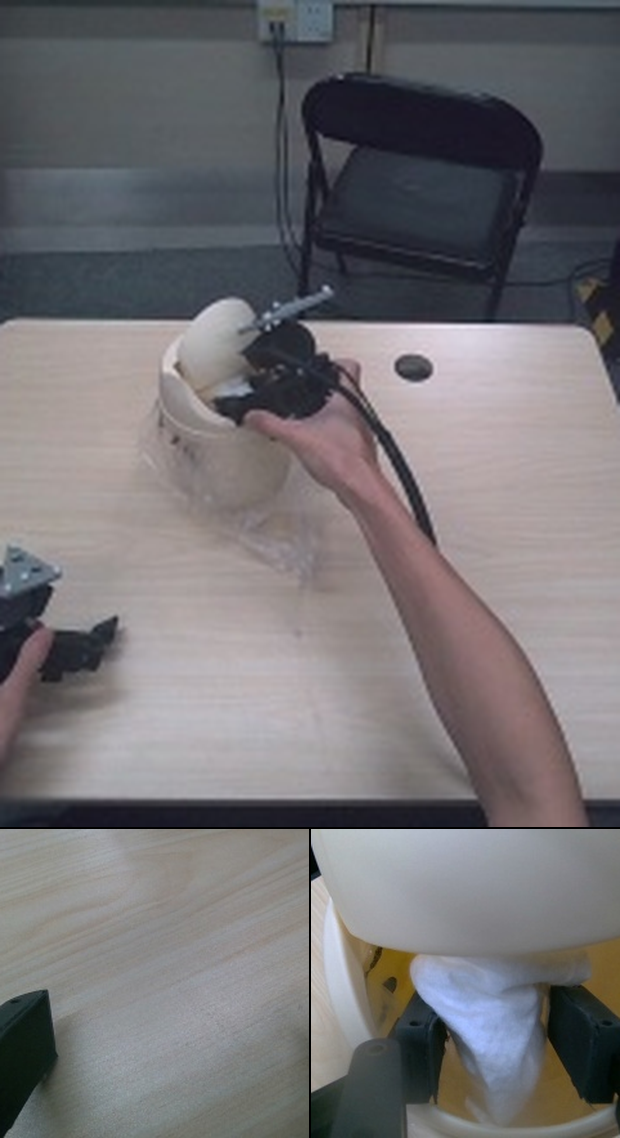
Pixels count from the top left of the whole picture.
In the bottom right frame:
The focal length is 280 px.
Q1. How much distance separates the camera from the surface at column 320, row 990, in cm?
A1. Approximately 27.9 centimetres.

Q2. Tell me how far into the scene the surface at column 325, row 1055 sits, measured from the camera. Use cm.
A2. Approximately 24.4 centimetres.

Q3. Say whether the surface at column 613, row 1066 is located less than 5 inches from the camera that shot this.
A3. Yes.

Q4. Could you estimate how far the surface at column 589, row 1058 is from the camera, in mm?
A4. Approximately 72 millimetres.

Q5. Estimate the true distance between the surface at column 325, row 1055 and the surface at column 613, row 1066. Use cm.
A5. Approximately 23.9 centimetres.

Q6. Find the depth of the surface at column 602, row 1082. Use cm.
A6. Approximately 7.3 centimetres.

